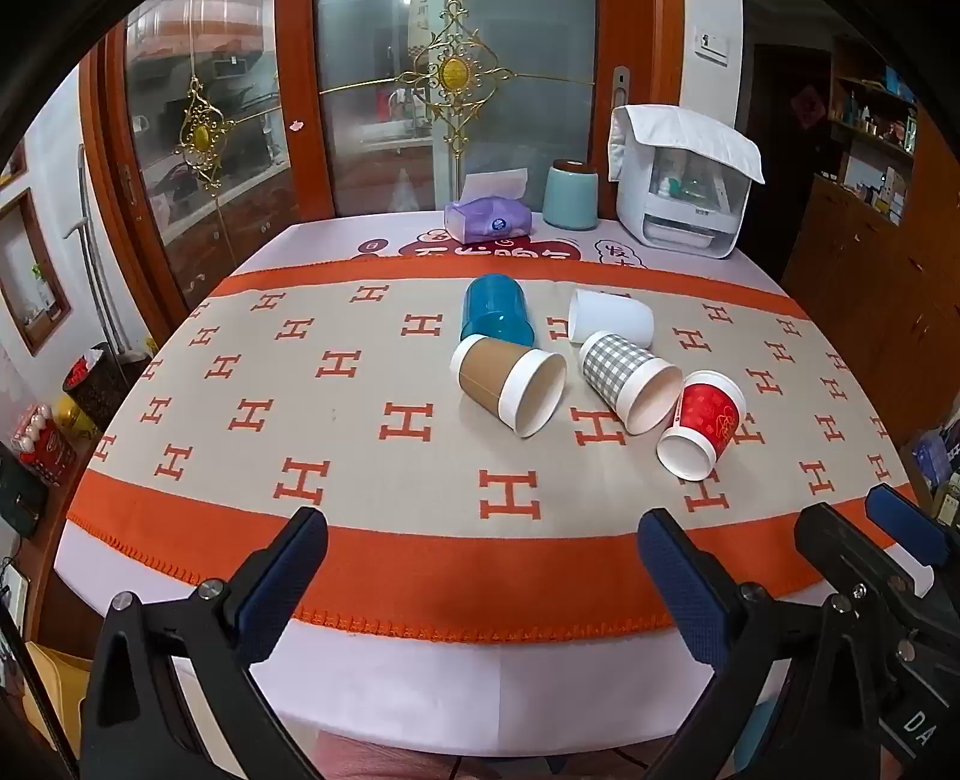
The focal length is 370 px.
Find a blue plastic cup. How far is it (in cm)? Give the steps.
Location: (495, 307)
Opposite edges: (463, 305), (526, 311)
Size in the image = sqrt((526 - 463)**2 + (311 - 305)**2) = 63 px
Real size ~ 6.5 cm
Depth = focal length * real size / size in the image = 370 * 6.5 / 63 = 38.2 cm
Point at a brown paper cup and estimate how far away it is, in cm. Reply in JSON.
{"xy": [518, 383], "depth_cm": 27.7}
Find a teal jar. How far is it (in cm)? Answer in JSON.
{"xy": [571, 182], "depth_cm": 58.5}
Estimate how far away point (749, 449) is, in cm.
29.9
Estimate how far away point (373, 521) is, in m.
0.261
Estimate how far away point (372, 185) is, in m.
0.728
